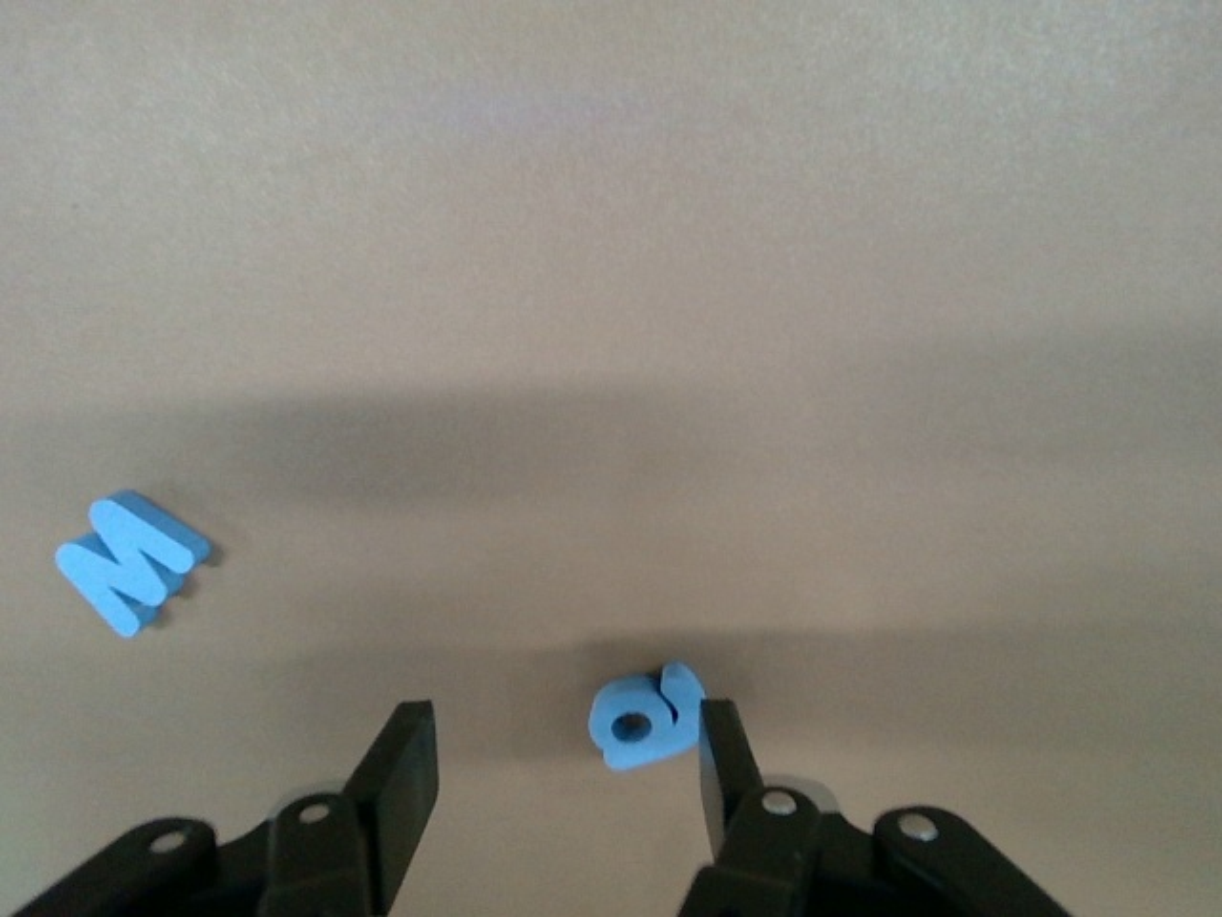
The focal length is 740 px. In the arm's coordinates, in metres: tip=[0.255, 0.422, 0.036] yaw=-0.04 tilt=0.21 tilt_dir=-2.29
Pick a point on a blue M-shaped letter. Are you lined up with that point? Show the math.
Blue M-shaped letter: at (134, 564)
Where the gripper would land: (596, 630)
Offset right in the image ≈ -0.133 m
Offset up in the image ≈ 0.018 m
Image right, in the arm's axes = (cos(yaw), sin(yaw)) = (cos(-0.04), sin(-0.04)) = (0.999, -0.040)
Image up, in the arm's axes = (-sin(yaw), cos(yaw)) = (0.040, 0.999)
Move = offset right × image right + offset up × image up = -0.133 × (0.999, -0.040) + 0.018 × (0.040, 0.999) = (-0.132, 0.023) m
New position = tip + move = (0.255, 0.422) + (-0.132, 0.023) = (0.123, 0.445) m
Length of the move = √((-0.132)² + 0.023²) = 0.134 m
Lined up (within 0.02 m)? 0.134 ≥ 0.02, so no
